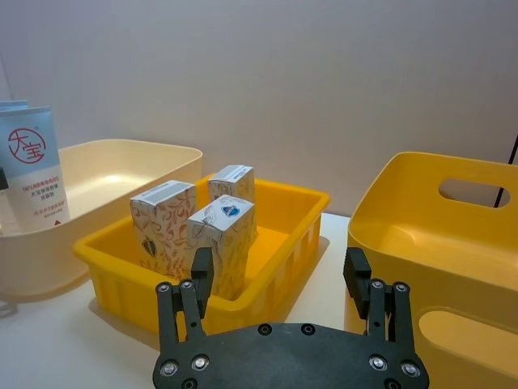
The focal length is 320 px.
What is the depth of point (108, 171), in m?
0.630
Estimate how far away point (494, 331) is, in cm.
30.5
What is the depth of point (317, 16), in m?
0.430
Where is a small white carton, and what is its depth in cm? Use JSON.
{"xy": [222, 226], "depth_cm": 26.0}
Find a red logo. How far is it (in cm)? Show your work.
Pixel: (27, 146)
Endpoints: (27, 129), (27, 163)
Size in pixels = 163 - 129 = 34 px
Actual size ≈ 3.7 cm
Depth = focal length · actual size / size in pixels = 320 · 3.7 / 34 = 34.8 cm
